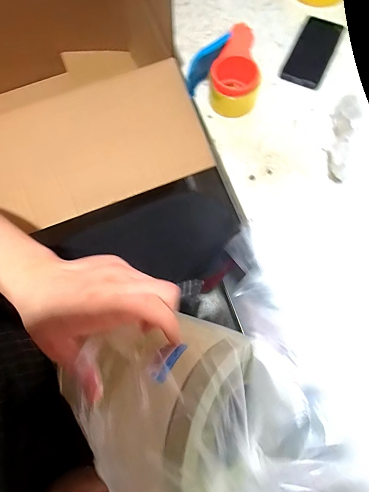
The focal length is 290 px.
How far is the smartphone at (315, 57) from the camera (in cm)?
58.2
